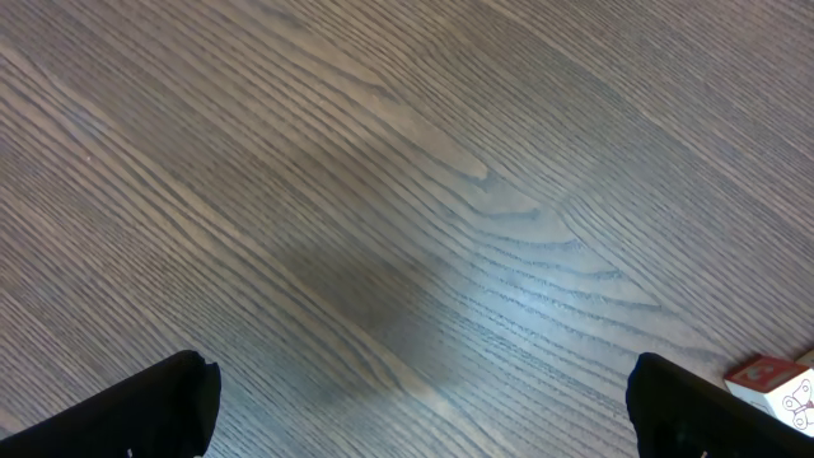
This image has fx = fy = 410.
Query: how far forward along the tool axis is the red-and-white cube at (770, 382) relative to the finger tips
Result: Moving straight along its axis, the tool tip reaches the level of the red-and-white cube at (770, 382) after 9.4 cm.
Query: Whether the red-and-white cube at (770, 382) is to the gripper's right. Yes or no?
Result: Yes
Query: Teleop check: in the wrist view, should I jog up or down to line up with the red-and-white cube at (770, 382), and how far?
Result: The up/down move of the end effector in its own frame that lines it up with the red-and-white cube at (770, 382) is 10.1 cm down.
